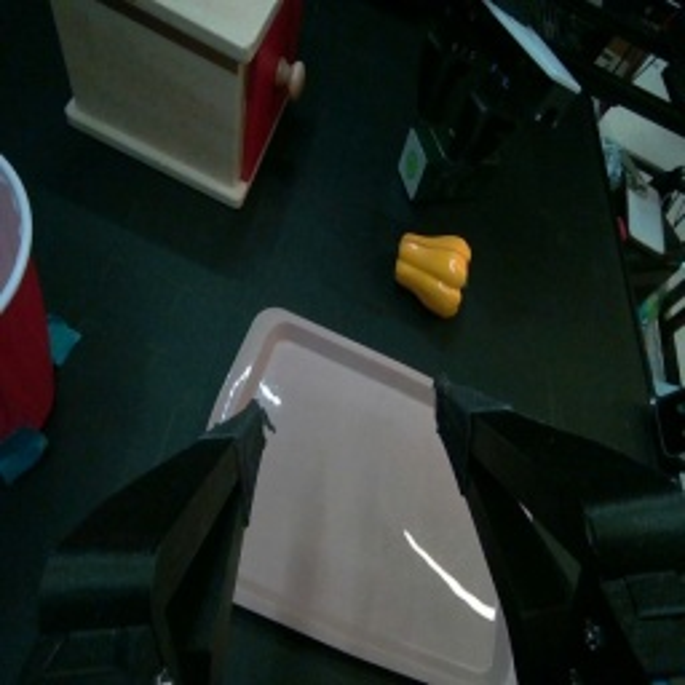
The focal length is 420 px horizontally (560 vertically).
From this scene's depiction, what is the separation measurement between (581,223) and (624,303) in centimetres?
8.0

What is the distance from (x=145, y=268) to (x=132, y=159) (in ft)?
0.264

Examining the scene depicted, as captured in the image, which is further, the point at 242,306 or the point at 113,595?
the point at 242,306

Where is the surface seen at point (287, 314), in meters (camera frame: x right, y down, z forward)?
(-0.039, -0.016, 0.294)

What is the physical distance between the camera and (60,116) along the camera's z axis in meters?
0.320

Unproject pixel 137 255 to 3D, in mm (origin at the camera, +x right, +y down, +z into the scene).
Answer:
(-144, -47, 291)

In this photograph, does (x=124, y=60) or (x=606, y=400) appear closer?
(x=124, y=60)

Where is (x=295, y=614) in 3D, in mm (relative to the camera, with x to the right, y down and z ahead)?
(-27, 112, 232)

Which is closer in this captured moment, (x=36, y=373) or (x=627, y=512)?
(x=627, y=512)

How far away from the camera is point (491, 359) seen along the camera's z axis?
346 millimetres

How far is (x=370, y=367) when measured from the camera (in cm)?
29.7

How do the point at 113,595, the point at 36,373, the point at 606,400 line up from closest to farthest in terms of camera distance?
the point at 113,595 < the point at 36,373 < the point at 606,400

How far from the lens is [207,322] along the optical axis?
0.286 metres

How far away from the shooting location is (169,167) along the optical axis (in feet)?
1.047

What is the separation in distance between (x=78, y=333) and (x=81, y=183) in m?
0.096

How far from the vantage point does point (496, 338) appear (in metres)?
0.356

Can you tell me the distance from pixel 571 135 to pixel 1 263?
22.63 inches

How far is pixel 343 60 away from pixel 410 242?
21.1 cm

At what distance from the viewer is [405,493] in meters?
0.278

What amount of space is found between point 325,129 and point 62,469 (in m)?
0.296

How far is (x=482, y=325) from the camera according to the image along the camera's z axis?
357 millimetres

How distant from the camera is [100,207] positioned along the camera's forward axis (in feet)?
0.977

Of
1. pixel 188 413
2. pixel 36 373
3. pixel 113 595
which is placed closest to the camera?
pixel 113 595
